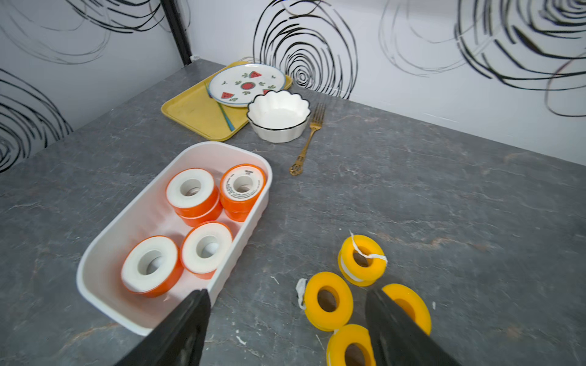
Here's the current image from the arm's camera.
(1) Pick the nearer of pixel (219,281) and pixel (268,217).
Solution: That would be pixel (219,281).
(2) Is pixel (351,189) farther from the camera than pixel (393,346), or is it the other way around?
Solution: Looks like pixel (351,189).
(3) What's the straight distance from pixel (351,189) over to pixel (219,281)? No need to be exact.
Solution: Roughly 255 millimetres in a straight line.
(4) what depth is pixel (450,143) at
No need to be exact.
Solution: Around 440 millimetres.
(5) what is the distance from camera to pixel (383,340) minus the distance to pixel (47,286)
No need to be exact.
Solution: Depth difference is -200 millimetres.
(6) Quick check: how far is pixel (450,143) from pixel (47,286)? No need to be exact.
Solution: The distance is about 730 millimetres.
